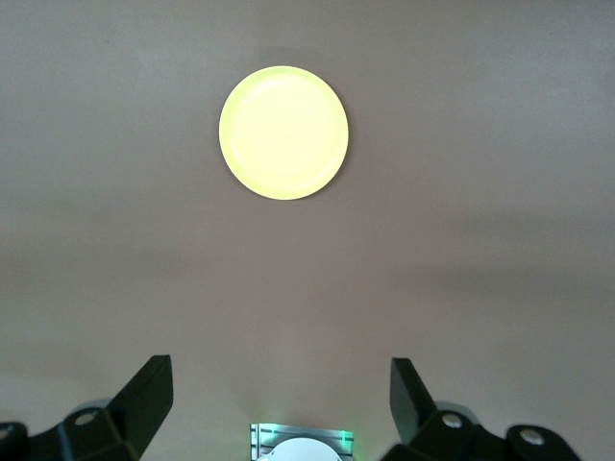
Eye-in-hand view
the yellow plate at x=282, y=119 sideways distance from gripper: left 0.024 m
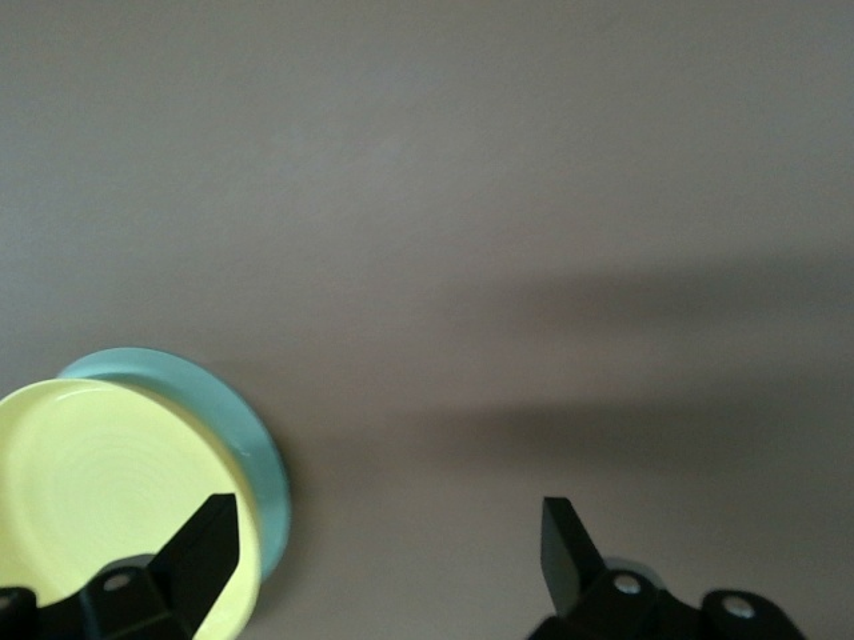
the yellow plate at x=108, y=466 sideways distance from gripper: left 0.185 m
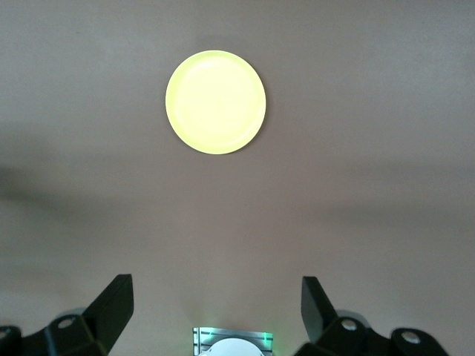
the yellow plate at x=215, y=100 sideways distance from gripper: left 0.030 m
